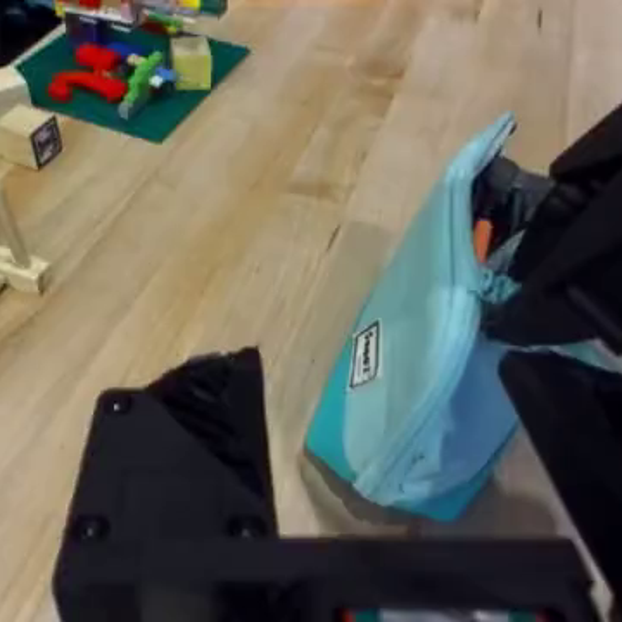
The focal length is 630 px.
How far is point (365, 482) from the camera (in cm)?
26.3
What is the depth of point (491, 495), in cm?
29.5
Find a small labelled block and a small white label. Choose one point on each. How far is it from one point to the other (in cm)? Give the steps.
Small labelled block: pixel (28, 130), depth ~ 42.3 cm
Small white label: pixel (367, 342), depth ~ 29.9 cm
Gap in the image plane ~ 24.5 cm
Depth gap = 42.3 - 29.9 = 12.4 cm
Straight-line distance = sqrt(gap in the image plane**2 + depth gap**2) = sqrt(24.5**2 + 12.4**2) = 27.5 cm
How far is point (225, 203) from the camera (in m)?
0.426
